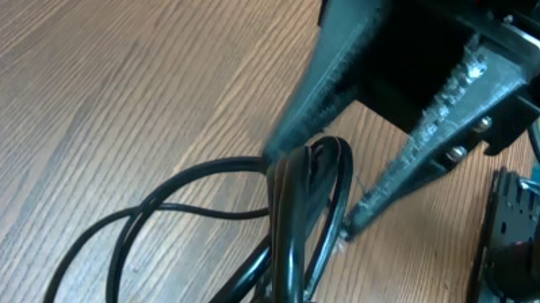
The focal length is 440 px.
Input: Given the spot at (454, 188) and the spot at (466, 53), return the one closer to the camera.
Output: the spot at (466, 53)
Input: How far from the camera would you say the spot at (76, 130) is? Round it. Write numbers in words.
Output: forty-seven centimetres
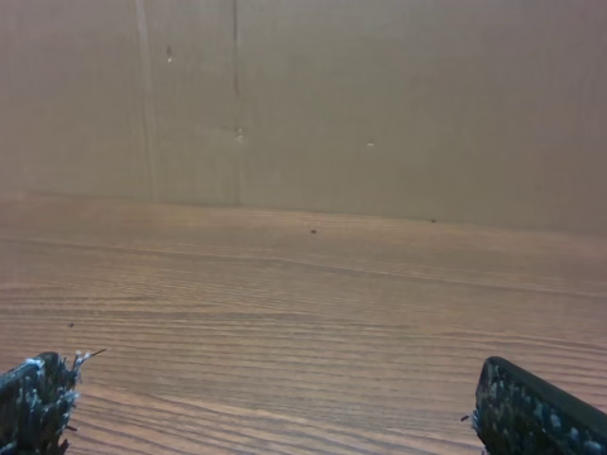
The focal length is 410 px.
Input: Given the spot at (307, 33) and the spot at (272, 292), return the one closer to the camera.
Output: the spot at (272, 292)
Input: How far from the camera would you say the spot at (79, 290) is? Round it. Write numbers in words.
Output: forty-four centimetres
